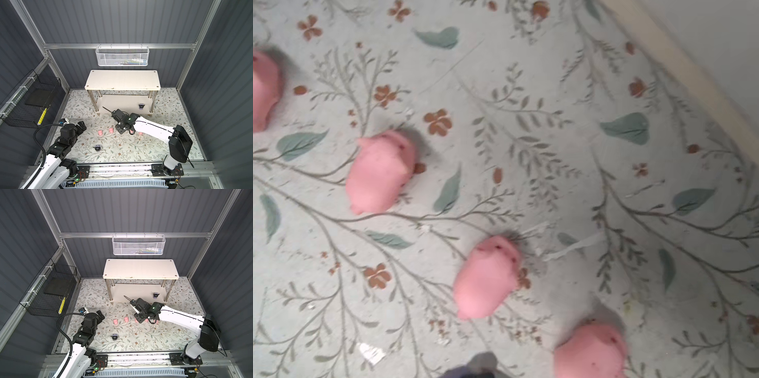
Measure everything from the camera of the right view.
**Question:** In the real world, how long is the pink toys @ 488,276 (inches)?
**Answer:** 1.8 in

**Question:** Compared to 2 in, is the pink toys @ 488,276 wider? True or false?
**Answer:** false

